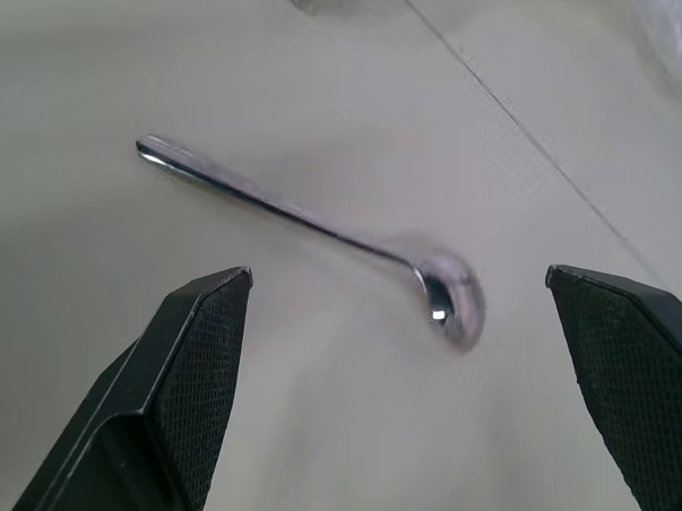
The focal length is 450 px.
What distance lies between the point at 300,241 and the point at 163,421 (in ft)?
0.450

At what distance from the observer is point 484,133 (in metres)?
0.295

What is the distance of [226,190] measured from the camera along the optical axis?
0.190 m

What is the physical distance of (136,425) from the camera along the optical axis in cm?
5.7

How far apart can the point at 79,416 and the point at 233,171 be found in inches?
6.01

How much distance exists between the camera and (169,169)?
0.184m

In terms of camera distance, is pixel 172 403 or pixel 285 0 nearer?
pixel 172 403

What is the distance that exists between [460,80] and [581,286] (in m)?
0.254

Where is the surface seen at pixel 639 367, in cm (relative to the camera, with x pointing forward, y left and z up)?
(7.2, -4.8, -1.8)

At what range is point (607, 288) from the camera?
81 millimetres

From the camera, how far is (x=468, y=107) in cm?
30.0

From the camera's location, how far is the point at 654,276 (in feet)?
1.019

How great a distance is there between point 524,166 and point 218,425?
27.8 centimetres

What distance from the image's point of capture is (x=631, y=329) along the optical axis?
74mm

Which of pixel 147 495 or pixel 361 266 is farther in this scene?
pixel 361 266

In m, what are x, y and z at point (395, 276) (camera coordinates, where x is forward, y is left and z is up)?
(0.207, -0.025, -0.010)

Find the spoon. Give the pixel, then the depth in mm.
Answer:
(313,222), 202 mm

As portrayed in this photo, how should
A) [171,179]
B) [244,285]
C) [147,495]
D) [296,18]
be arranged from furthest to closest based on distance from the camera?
[296,18] > [171,179] > [244,285] > [147,495]
